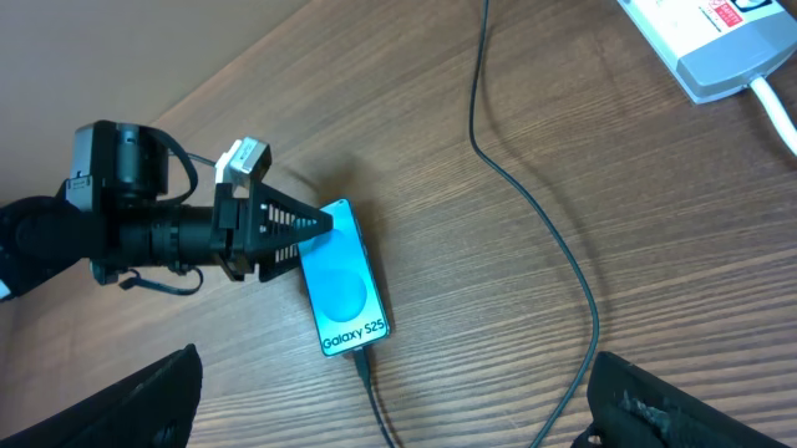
[request] Along the line the hand is pointing, how far ahead of the fingertips does the phone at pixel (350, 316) lie?
A: 7.9 centimetres B: 11.1 centimetres C: 22.4 centimetres D: 15.8 centimetres
[reply] C: 22.4 centimetres
[request] Compute the lateral displacement of the phone from the center of the fingertips.
A: left by 4.1 centimetres B: right by 4.1 centimetres
[reply] A: left by 4.1 centimetres
